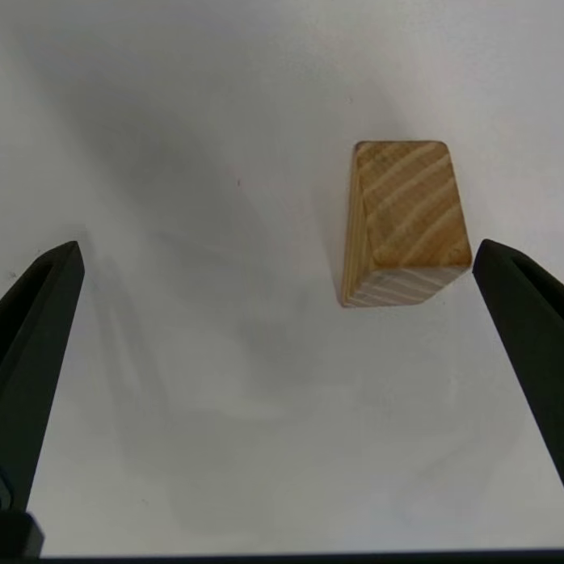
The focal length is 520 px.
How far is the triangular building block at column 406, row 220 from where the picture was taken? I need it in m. The camera is 0.128m from the triangular building block at column 406, row 220.
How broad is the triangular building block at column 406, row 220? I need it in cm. My estimate is 2.9cm.
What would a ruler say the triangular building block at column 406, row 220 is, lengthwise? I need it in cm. About 4.6cm.
